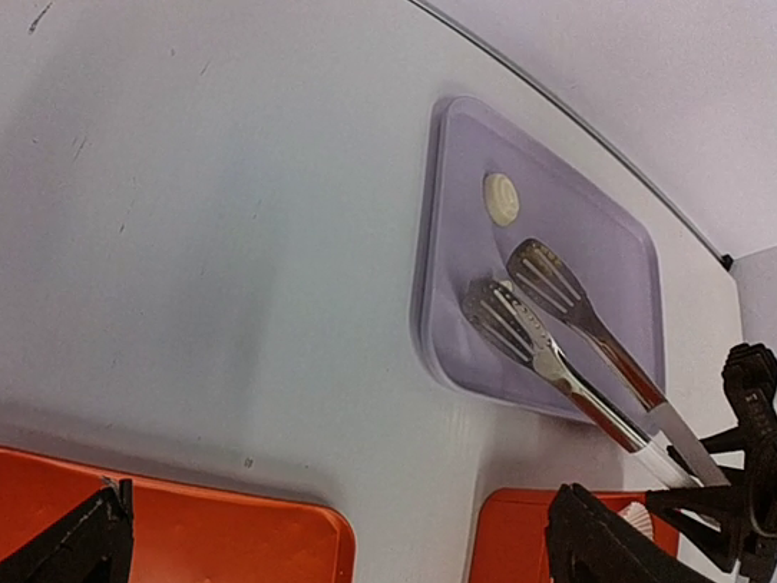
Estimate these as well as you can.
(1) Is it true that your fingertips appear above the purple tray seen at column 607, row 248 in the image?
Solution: no
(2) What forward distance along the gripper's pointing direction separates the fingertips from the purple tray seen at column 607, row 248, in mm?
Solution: 322
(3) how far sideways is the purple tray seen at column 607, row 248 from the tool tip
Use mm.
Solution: 250 right
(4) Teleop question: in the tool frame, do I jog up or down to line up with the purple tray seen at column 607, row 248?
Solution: down
